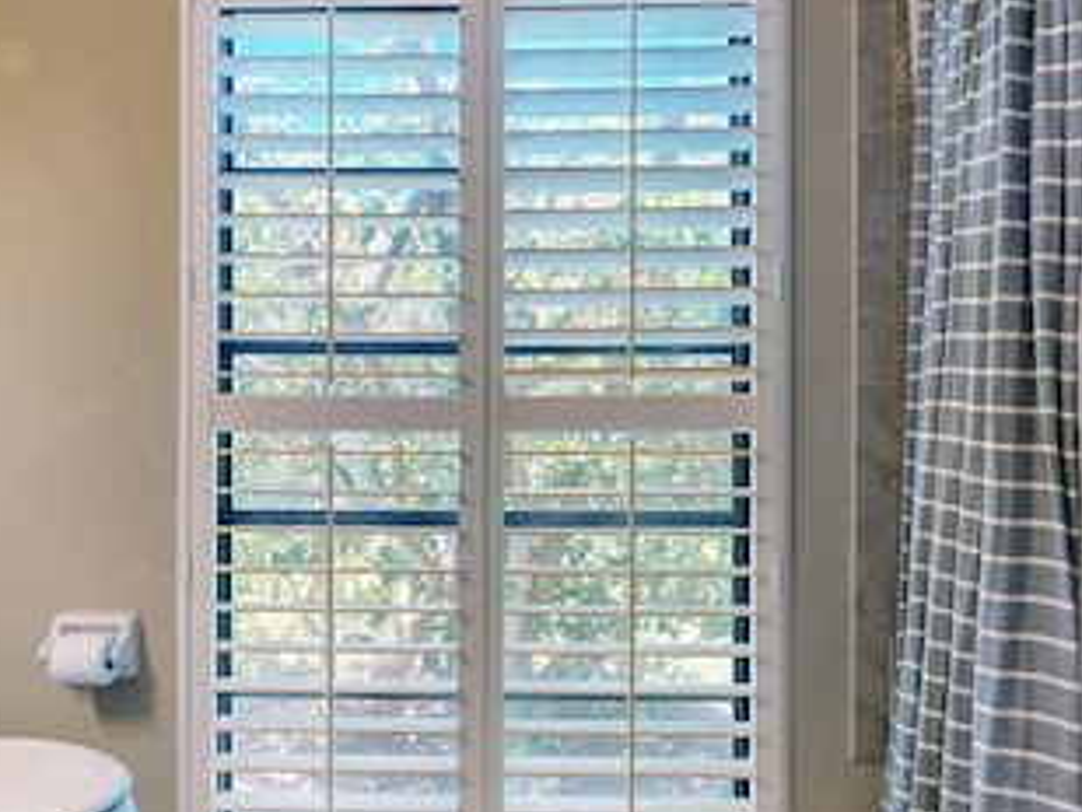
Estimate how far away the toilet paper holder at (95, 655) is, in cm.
183.1
